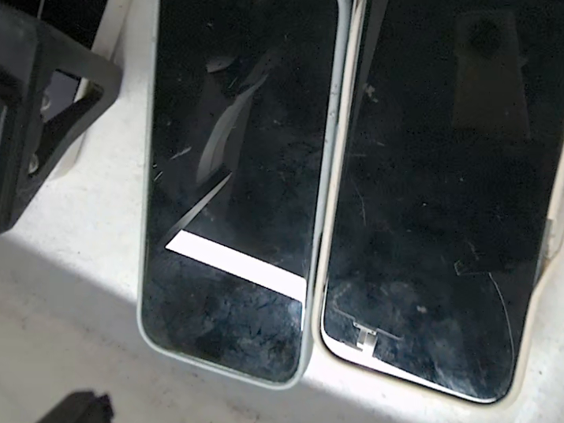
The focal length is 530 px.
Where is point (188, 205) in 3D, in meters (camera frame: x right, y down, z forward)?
(-0.036, -0.004, 0.222)

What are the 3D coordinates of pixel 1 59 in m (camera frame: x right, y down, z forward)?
(-0.082, -0.043, 0.164)

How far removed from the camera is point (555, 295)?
193 mm

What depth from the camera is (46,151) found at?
20.3 centimetres

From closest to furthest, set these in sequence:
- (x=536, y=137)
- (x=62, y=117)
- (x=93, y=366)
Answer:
(x=536, y=137) → (x=62, y=117) → (x=93, y=366)

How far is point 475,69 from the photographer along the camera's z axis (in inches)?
6.60

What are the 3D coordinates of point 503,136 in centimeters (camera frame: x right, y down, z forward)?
(7.5, -2.3, 16.9)

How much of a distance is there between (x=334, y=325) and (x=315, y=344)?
0.035ft

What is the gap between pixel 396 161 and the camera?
0.186 metres

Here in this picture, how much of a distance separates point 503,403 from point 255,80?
0.140 metres

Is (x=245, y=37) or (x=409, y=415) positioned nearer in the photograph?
(x=245, y=37)

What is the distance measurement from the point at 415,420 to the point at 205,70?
156mm

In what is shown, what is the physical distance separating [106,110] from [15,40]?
0.068m

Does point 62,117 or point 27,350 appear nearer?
point 62,117

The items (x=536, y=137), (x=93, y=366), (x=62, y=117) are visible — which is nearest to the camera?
(x=536, y=137)

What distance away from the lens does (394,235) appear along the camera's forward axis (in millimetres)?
193

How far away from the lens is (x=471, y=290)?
18.7 cm

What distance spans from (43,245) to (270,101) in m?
0.143

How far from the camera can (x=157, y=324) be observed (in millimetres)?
240

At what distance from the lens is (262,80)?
0.643ft

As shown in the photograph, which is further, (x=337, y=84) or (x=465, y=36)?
(x=337, y=84)

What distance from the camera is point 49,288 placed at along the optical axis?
11.03 inches

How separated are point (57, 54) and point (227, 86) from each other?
0.058 m
